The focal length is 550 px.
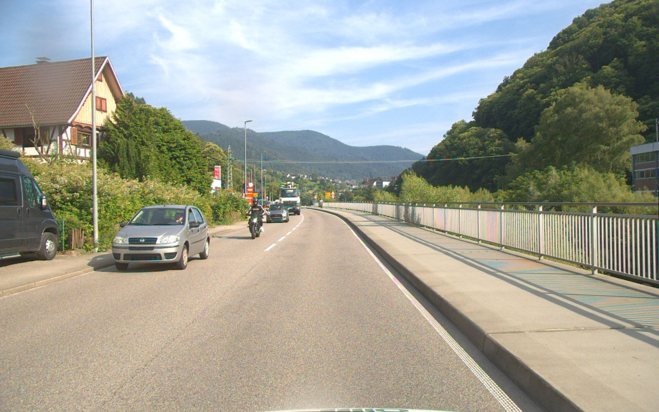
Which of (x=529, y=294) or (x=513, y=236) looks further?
(x=513, y=236)

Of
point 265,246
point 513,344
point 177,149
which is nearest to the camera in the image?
point 513,344

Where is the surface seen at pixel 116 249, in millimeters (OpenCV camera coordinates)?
(-6807, 1383, 17240)

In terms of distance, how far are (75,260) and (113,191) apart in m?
3.98

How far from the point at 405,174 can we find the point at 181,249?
80.0 ft

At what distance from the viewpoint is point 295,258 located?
1537 cm

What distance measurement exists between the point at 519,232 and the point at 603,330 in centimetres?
797

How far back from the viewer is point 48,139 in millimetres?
30401

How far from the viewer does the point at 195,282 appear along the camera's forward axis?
422 inches

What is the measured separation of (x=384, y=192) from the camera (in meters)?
49.3

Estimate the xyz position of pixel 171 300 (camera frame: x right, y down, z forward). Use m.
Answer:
(-2.56, 1.46, 8.72)

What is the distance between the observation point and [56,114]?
36.8 meters

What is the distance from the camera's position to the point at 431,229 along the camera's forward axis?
77.6 ft

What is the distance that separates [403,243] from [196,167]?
2958 centimetres

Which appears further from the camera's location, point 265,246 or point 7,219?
point 265,246

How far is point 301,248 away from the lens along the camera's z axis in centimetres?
1832

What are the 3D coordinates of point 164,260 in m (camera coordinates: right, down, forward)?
(-4.05, 1.30, 13.13)

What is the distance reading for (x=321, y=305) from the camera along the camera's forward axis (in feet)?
26.9

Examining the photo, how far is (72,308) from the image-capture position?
8182mm

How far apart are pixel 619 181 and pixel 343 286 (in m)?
65.6

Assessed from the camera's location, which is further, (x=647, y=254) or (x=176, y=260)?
(x=176, y=260)

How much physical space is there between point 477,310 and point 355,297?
2611 millimetres

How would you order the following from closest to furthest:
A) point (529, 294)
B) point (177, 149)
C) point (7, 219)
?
point (529, 294) → point (7, 219) → point (177, 149)
